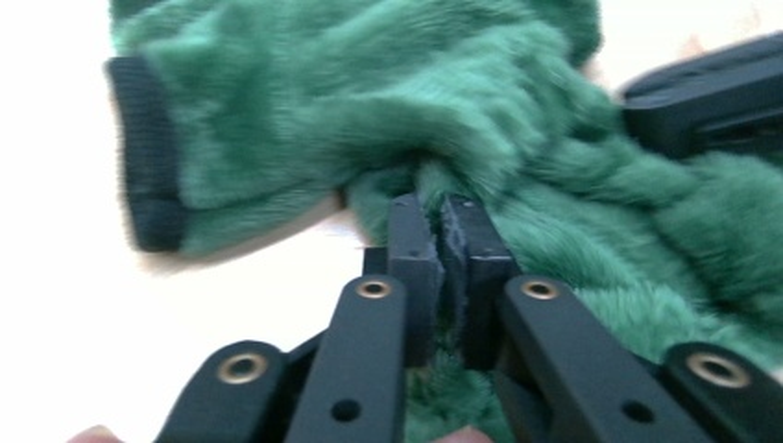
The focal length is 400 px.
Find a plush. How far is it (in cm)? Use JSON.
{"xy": [379, 98], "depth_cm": 10.3}
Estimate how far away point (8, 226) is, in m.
0.114
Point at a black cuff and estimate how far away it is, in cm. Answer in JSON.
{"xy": [159, 213], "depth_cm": 10.1}
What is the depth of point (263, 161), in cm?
10.4
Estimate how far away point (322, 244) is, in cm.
11.8
